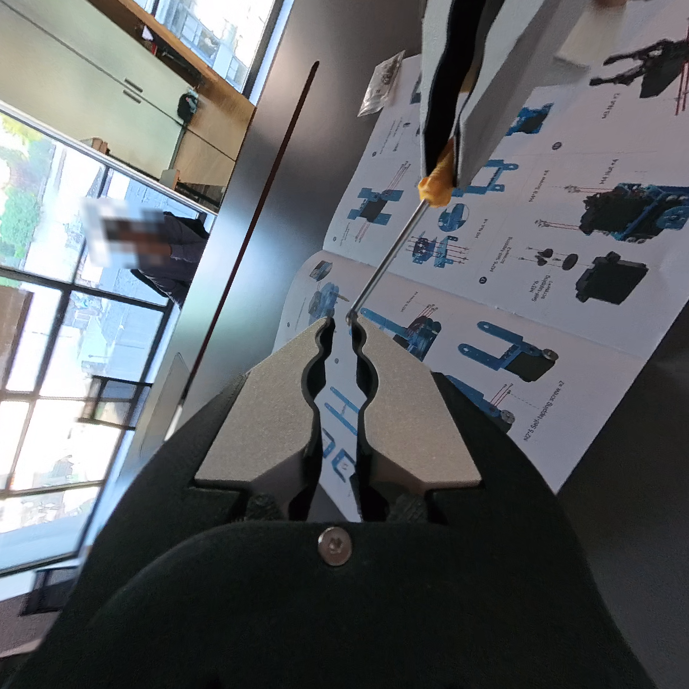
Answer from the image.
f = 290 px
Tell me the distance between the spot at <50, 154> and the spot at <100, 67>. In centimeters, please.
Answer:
About 107.4cm.
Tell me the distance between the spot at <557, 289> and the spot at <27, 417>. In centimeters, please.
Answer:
About 443.9cm.
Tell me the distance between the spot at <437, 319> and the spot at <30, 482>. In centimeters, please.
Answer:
About 492.3cm.
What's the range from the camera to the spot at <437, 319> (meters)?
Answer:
Close to 0.213m.
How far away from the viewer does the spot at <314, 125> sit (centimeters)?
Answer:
The camera is 39.7cm from the spot at <314, 125>.
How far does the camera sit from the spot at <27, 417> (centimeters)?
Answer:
Around 295.8cm.
